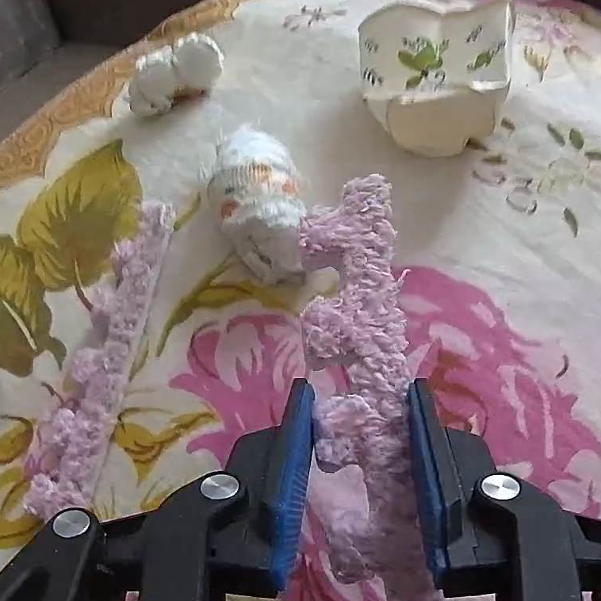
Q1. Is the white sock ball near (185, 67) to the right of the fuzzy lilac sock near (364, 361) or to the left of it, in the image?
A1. left

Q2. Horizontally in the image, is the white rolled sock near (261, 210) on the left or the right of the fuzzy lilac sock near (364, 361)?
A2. left

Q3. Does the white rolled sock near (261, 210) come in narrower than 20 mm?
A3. No

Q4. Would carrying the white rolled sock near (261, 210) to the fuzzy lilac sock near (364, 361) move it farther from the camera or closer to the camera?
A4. closer

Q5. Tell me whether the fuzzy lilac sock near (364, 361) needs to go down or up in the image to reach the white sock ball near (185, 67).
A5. up

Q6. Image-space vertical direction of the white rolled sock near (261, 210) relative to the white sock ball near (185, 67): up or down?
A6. down

